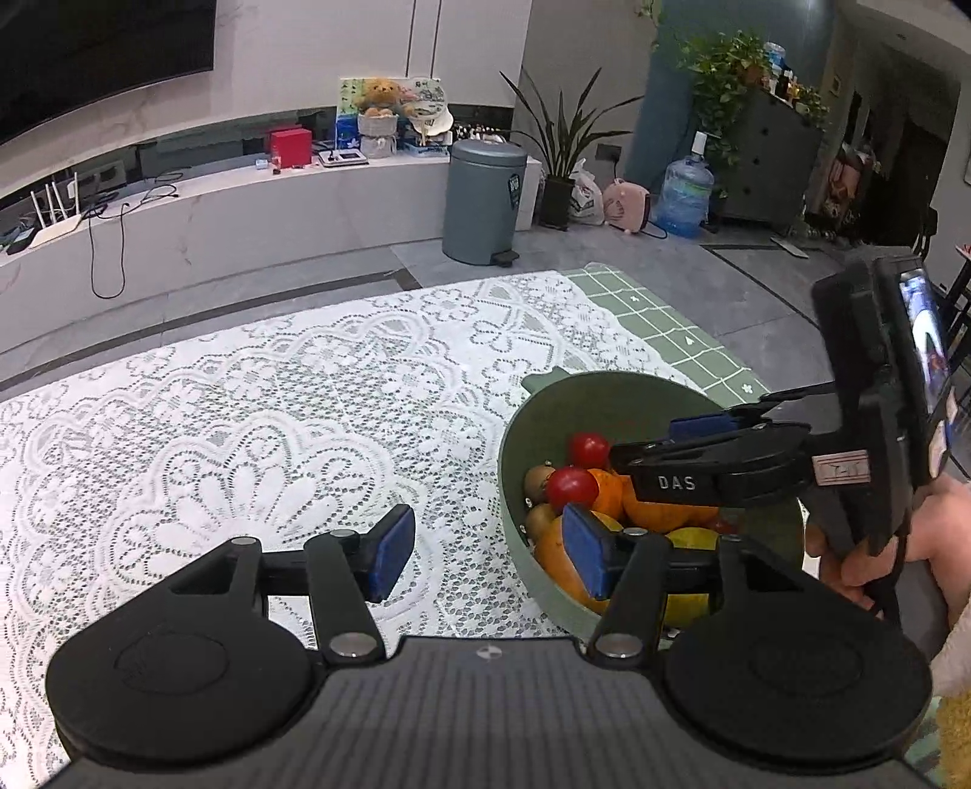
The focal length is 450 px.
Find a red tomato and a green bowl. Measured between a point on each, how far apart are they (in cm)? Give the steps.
Red tomato: at (568, 486), depth ≈ 26.6 cm
Green bowl: at (622, 406), depth ≈ 32.3 cm
Difference across the image ≈ 6.9 cm
Depth difference = 32.3 - 26.6 = 5.7 cm
Straight-line distance = √(difference across the image² + depth difference²) = √(6.9² + 5.7²) = 8.9 cm
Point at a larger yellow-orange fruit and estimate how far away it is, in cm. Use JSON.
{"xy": [662, 519], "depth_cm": 25.8}
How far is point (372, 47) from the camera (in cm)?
121.5
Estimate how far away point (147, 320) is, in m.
1.089
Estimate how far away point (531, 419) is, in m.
0.282
